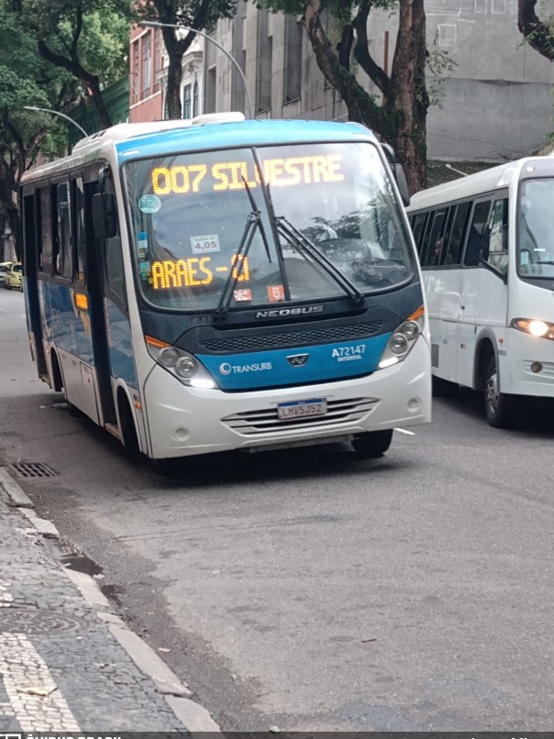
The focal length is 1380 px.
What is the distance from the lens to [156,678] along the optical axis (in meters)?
5.53

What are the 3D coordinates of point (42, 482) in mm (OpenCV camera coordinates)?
(-1922, 929, 11284)

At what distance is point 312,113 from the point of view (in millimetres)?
45533

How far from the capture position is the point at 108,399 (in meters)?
12.2

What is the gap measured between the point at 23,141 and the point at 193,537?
5845 cm

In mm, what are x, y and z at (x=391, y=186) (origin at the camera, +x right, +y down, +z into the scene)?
(916, -1468, 11038)

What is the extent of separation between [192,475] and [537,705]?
252 inches

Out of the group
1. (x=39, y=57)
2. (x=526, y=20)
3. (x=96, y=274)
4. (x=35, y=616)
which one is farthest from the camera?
(x=39, y=57)

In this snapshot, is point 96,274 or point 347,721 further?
point 96,274

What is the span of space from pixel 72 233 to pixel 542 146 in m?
27.6

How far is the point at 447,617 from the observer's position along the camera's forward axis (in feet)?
21.1

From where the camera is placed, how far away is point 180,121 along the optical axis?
41.6 feet

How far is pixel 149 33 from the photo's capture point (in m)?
67.8

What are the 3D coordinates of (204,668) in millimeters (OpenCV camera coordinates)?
(-312, 1281, 5883)

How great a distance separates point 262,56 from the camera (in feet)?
169

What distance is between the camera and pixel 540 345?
13.3 metres

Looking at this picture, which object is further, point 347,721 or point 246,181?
point 246,181

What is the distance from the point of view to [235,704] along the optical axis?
5.37 metres

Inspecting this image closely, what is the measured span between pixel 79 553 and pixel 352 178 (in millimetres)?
4077

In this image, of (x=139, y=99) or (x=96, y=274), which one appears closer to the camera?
(x=96, y=274)

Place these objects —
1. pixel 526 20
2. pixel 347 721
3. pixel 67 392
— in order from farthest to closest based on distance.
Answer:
pixel 526 20
pixel 67 392
pixel 347 721

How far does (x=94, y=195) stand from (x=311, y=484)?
9.48ft

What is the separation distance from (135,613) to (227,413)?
3.51m
